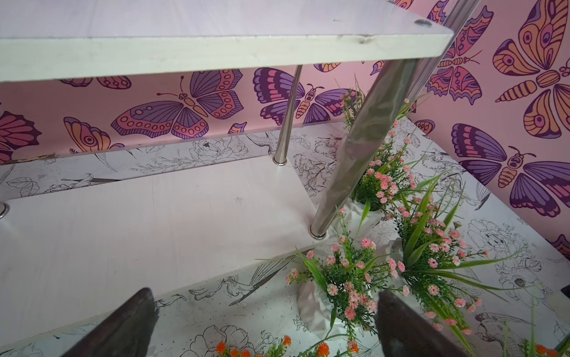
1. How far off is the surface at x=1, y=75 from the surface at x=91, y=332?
Approx. 10.1 centimetres.
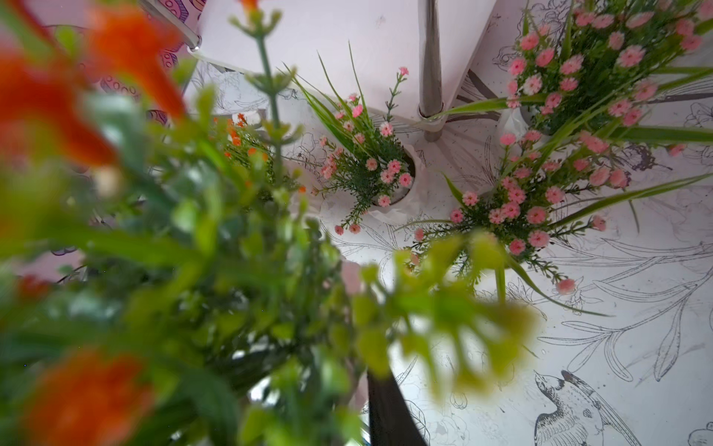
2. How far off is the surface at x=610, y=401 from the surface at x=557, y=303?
Approx. 9.5 centimetres.
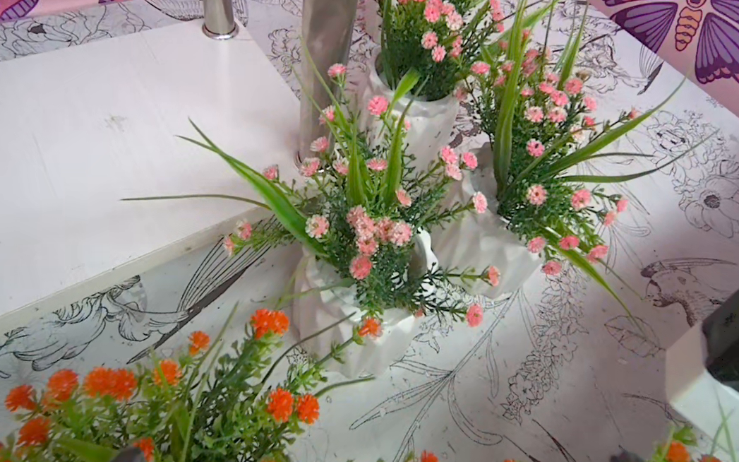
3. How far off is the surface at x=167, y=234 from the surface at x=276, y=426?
Approx. 18.1 centimetres.
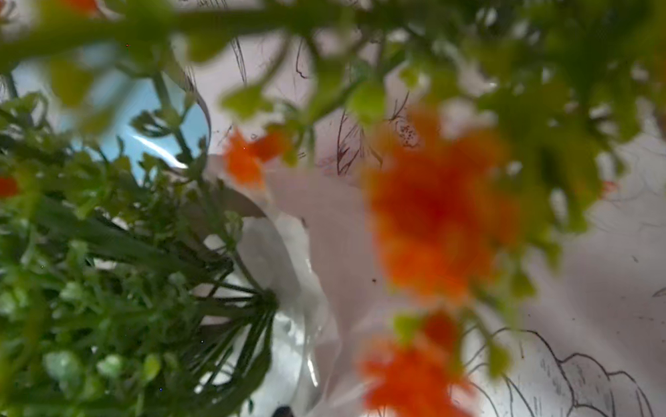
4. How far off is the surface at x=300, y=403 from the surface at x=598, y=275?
Approx. 10.8 centimetres.
